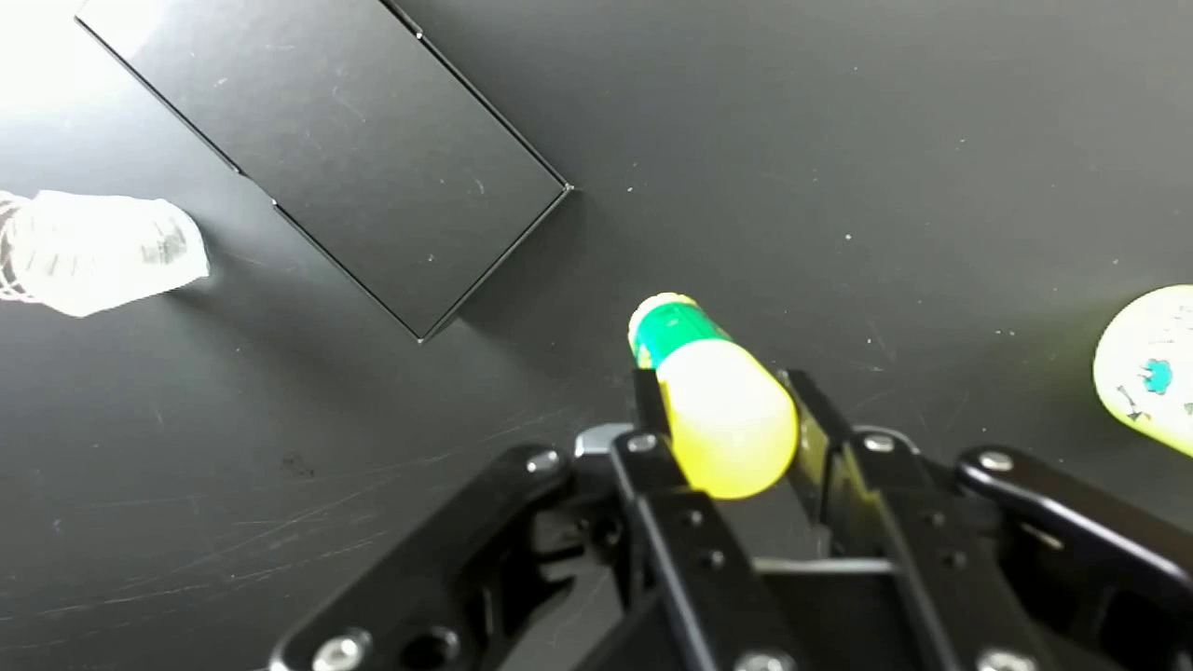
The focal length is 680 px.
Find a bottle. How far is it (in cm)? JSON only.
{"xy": [112, 253], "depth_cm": 32.3}
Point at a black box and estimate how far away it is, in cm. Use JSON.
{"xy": [372, 149], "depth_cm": 29.5}
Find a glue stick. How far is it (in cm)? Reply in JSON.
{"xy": [726, 420], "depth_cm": 15.3}
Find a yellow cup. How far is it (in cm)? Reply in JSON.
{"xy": [1151, 363], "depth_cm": 33.9}
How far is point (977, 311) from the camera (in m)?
0.378
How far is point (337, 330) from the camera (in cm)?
39.4
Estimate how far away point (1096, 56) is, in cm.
34.8
